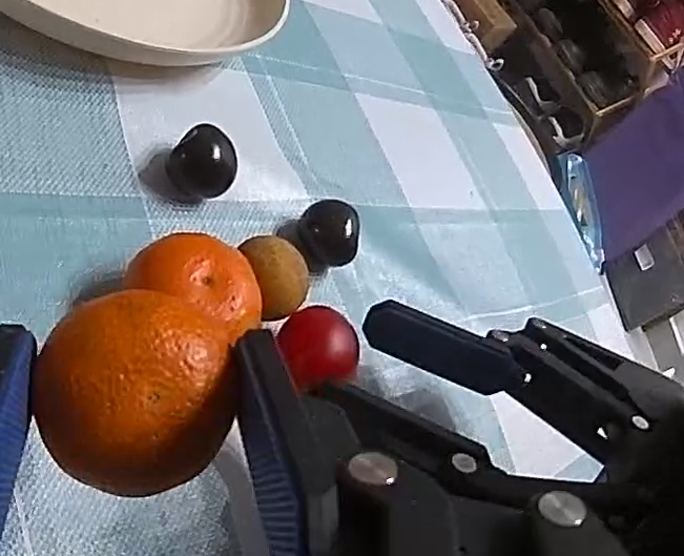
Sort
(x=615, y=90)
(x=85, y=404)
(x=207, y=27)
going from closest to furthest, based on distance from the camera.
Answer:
1. (x=85, y=404)
2. (x=207, y=27)
3. (x=615, y=90)

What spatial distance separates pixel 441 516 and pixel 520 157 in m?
0.41

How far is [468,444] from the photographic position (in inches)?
6.89

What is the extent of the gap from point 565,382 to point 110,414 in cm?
16.7

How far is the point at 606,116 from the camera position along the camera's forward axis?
5.330 ft

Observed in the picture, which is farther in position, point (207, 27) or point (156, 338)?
point (207, 27)

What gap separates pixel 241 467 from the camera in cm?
19.4

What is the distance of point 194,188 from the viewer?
0.725 feet

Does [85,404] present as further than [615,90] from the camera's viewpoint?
No

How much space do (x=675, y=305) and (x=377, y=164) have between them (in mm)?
1578

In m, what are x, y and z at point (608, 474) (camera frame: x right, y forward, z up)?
(0.097, 0.206, -0.069)

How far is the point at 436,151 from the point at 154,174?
19.7cm

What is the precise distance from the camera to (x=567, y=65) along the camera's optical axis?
1.65 meters

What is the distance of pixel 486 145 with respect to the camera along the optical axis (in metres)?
0.43

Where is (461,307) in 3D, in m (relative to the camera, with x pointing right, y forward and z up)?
(0.059, 0.314, -0.015)

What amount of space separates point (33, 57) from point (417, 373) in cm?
19.8

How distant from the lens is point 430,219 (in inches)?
13.06

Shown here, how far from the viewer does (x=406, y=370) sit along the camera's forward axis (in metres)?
0.26

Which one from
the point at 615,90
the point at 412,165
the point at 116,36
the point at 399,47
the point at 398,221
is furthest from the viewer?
the point at 615,90

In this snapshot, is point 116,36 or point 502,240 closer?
point 116,36

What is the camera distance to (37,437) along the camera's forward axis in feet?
0.51

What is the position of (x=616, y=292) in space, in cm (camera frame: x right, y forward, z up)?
(78.2, 170.9, -6.6)

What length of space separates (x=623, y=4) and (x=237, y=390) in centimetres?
175.8
